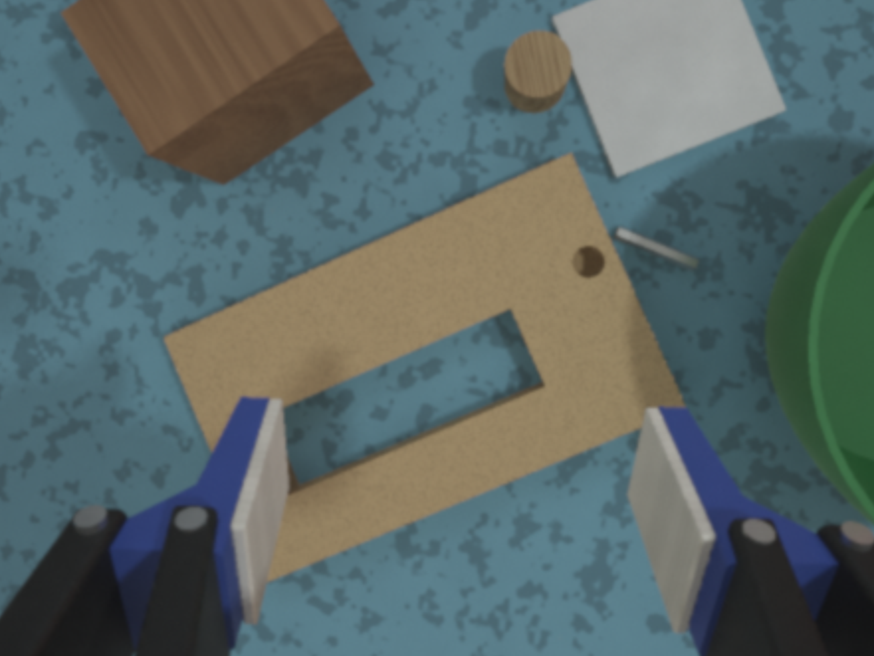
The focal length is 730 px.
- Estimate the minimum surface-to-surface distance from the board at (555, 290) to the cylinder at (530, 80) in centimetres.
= 2.5
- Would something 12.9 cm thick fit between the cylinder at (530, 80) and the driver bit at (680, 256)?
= nope
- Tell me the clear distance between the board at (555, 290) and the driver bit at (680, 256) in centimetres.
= 0.4
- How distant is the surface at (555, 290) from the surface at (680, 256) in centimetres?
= 5.9
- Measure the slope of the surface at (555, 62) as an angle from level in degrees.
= 0
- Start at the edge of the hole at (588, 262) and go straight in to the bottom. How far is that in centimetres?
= 1.5
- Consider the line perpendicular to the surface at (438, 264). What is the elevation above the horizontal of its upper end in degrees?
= 90
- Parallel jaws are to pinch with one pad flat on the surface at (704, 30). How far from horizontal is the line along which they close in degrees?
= 90
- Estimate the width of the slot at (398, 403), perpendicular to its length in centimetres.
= 3.7
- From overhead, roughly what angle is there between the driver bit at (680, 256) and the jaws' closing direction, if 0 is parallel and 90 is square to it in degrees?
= 22
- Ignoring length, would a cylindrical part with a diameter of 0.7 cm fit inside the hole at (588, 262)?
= yep
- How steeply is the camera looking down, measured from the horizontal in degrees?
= 85
